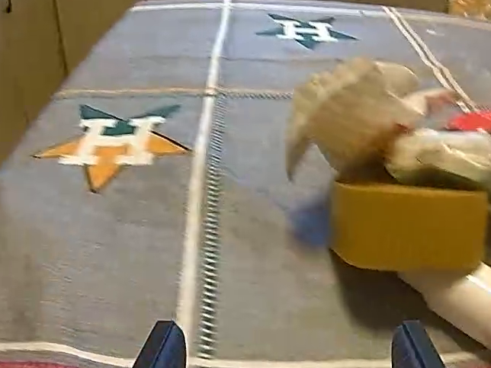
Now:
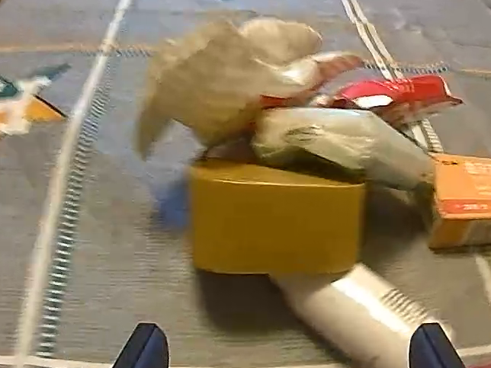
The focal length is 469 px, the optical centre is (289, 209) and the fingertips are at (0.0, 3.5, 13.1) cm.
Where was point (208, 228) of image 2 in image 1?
[363, 234]
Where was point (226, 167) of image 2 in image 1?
[366, 184]
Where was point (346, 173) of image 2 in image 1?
[470, 185]
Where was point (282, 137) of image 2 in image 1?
[413, 157]
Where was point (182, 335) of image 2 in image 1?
[334, 334]
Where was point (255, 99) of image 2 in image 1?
[388, 126]
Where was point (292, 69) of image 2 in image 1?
[411, 102]
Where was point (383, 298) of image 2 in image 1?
out of view
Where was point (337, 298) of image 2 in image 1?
[472, 290]
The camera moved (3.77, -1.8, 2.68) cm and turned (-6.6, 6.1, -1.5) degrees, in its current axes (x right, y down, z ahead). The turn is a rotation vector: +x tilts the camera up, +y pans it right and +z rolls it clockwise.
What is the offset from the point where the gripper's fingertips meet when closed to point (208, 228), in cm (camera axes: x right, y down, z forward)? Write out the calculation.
Same point in image 1: (363, 234)
Lens distortion: small
Corrected for the turn = (363, 234) rotated by (6.6, -6.1, 1.5) degrees = (312, 181)
Parallax in x = 312 - 208 = 104 px
Pixels from centre = 312 - 289 = 23 px
Depth = (focal length × move right - pixels from centre × move ahead) / parallax = (469 × 3.77 - 23 × 2.68) / 104 = (1768.13 - 61.64) / 104 = 1706.49 / 104 = 16.4 cm
Right of the camera = (x - centre x) × depth / focal length = (208 - 289) × 16.4 / 469 = -2.8 cm
Down from the camera = (y - centre y) × depth / focal length = (228 - 209) × 16.4 / 469 = 0.7 cm
Offset = (right, down, depth) - fingertips = (-2.8, 0.7, 16.4) - (0.0, 3.5, 13.1) = (-2.8, -2.8, 3.3) cm
Would the fingertips close on that exact spot? no
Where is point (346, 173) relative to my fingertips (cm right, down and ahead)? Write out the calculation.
Same point in image 1: (470, 185)
Lens distortion: too large to triangulate
Depth ≈ 16.7 cm
Right of the camera = (x - centre x) × depth / focal length = (346 - 289) × 16.7 / 469 = 2.0 cm
Down from the camera = (y - centre y) × depth / focal length = (173 - 209) × 16.7 / 469 = -1.3 cm
Offset = (right, down, depth) - fingertips = (2.0, -1.3, 16.7) - (0.0, 3.5, 13.1) = (2.0, -4.8, 3.6) cm
Would the fingertips close on that exact spot? no
